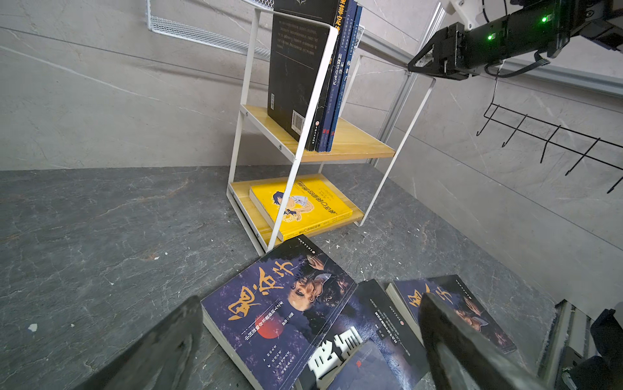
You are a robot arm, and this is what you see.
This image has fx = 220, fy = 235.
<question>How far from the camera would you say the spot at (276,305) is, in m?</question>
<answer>0.319 m</answer>
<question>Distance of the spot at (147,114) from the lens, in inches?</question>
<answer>19.0 in</answer>
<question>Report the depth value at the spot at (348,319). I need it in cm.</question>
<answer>34.9 cm</answer>
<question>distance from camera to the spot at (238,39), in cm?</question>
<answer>50.8 cm</answer>
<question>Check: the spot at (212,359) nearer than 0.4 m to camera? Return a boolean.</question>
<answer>true</answer>
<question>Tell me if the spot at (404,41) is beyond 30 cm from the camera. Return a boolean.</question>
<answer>true</answer>
